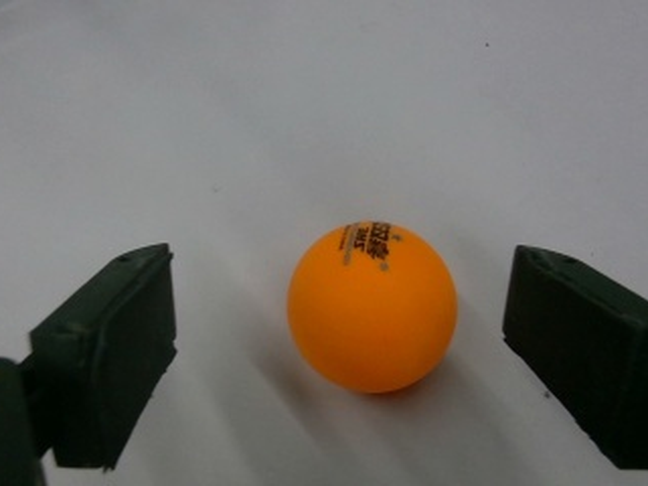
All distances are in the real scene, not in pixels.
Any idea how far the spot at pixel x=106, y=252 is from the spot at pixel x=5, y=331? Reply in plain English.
Taking depth into account, the spot at pixel x=106, y=252 and the spot at pixel x=5, y=331 are 33 mm apart.
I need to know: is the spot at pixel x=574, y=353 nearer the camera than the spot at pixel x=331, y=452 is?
Yes.
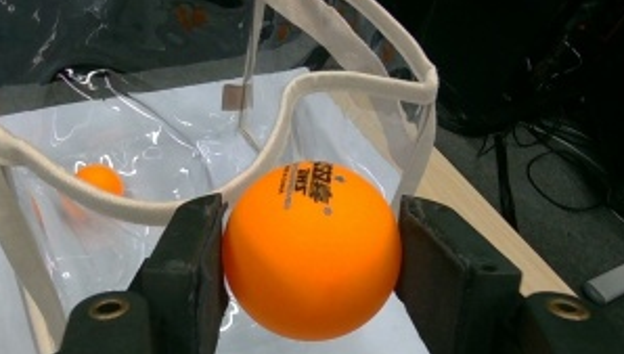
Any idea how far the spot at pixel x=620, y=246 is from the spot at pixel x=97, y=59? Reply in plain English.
Taking depth into account, the spot at pixel x=620, y=246 and the spot at pixel x=97, y=59 are 1584 mm apart.
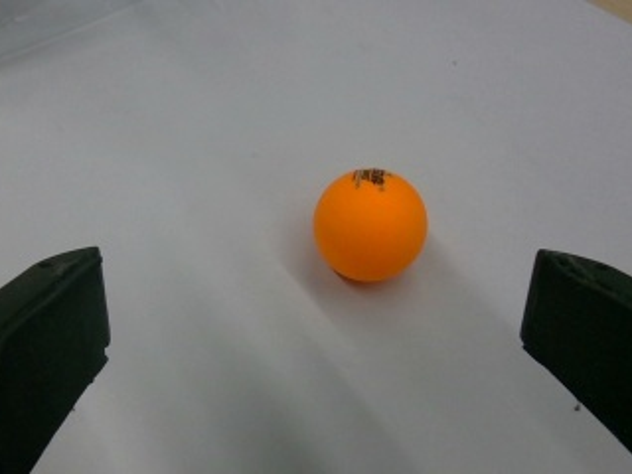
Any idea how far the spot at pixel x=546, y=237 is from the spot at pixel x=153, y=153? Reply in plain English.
Taking depth into account, the spot at pixel x=546, y=237 and the spot at pixel x=153, y=153 are 170 mm apart.
